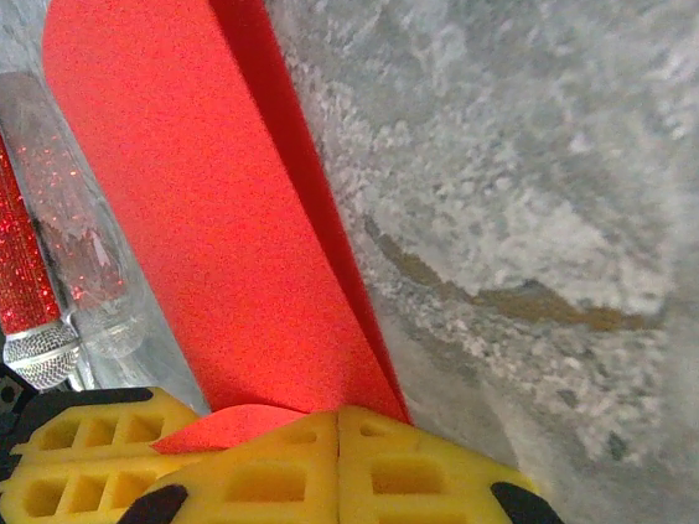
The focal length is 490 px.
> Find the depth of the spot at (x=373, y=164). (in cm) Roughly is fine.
Approximately 7 cm.
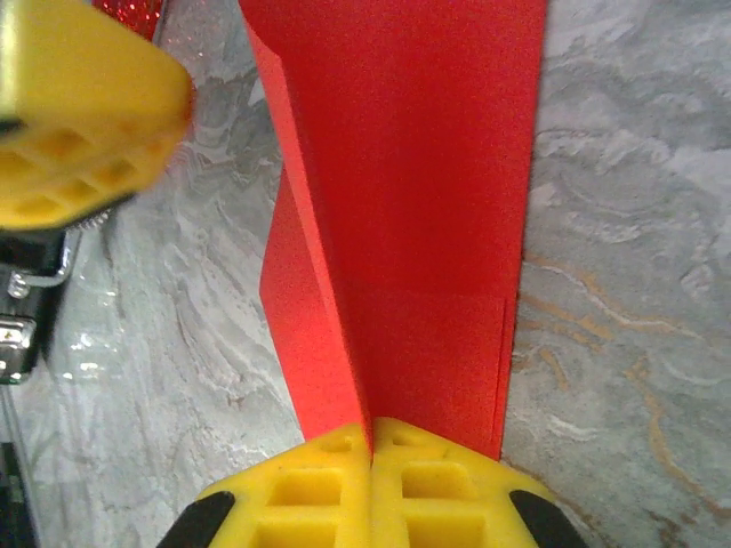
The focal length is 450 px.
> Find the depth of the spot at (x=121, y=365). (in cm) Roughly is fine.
Approximately 25 cm.
